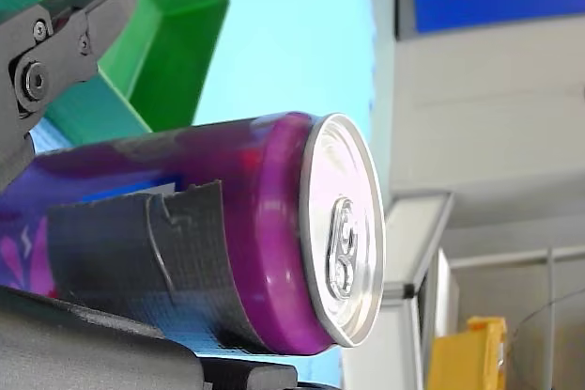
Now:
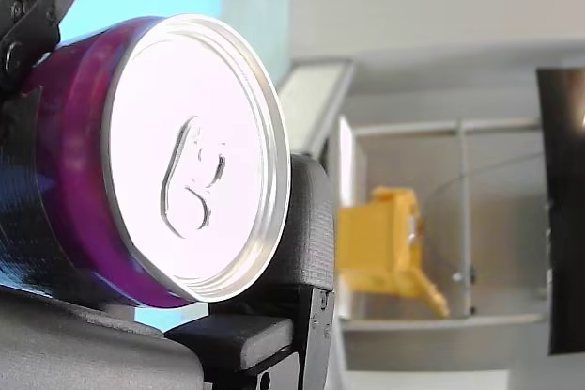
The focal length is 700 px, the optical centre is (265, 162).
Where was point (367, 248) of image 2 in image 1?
[458, 375]
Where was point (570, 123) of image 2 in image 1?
out of view
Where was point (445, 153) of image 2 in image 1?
[535, 282]
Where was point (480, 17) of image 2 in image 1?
[572, 145]
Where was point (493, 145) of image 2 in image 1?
[580, 271]
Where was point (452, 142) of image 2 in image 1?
[542, 270]
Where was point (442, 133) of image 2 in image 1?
[534, 263]
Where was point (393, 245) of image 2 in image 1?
[484, 372]
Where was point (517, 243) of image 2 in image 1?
out of view
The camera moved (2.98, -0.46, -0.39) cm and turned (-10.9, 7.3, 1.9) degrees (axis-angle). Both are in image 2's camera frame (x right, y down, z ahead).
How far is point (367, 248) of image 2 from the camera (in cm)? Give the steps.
In image 1: (458, 375)
Lens distortion: too large to triangulate
Estimated depth ≈ 162.6 cm
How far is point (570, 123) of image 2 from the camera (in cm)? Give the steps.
In image 1: out of view, so can't triangulate
Estimated depth ≈ 173.4 cm
